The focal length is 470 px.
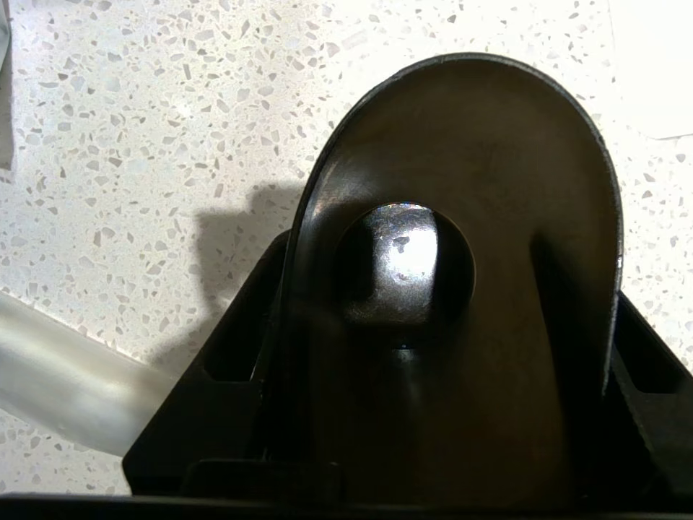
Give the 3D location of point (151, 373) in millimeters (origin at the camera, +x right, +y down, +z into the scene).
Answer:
(-74, 44, 187)

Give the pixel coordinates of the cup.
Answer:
(462, 145)

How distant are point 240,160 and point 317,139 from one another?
31mm

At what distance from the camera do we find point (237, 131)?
18.8 centimetres

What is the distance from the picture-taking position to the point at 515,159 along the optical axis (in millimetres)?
80

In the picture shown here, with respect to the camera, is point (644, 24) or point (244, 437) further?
point (644, 24)

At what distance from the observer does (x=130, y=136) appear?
0.189 m

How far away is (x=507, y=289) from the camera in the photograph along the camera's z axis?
0.098 m

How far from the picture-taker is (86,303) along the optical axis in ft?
0.628

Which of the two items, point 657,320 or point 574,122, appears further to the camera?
point 657,320

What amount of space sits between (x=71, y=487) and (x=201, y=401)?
0.172 metres

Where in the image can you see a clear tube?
(28, 367)

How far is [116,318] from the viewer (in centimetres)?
19.1

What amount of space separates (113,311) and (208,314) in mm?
37

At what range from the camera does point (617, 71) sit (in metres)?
0.184

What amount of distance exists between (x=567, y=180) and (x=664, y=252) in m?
0.150

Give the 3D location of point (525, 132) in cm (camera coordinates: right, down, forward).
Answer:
(2.9, -2.0, 7.3)

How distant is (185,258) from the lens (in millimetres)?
190
